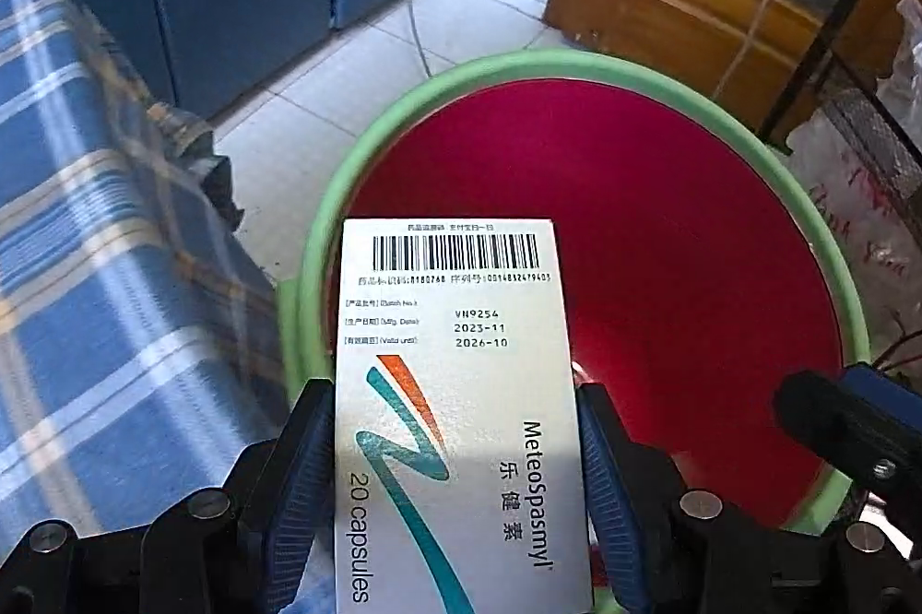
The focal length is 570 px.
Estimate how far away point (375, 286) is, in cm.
11.9
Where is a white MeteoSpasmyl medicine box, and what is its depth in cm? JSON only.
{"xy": [461, 509], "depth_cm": 9.9}
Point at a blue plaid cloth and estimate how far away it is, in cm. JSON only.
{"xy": [66, 347], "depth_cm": 13.7}
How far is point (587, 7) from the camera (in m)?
1.122
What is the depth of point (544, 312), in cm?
11.9
